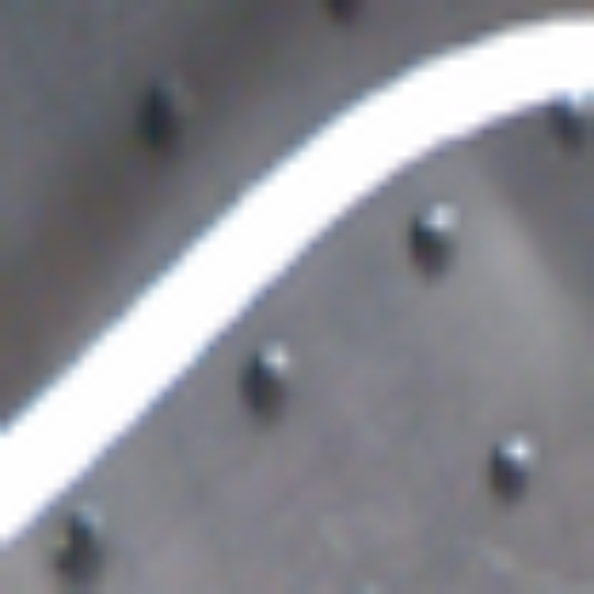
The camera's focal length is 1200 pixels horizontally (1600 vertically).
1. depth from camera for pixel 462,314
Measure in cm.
14.4
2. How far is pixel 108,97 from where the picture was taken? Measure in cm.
12.3
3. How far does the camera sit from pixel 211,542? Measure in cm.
13.0
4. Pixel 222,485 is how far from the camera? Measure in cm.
13.0
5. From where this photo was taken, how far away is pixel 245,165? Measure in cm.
13.0
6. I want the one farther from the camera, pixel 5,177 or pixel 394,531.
pixel 394,531
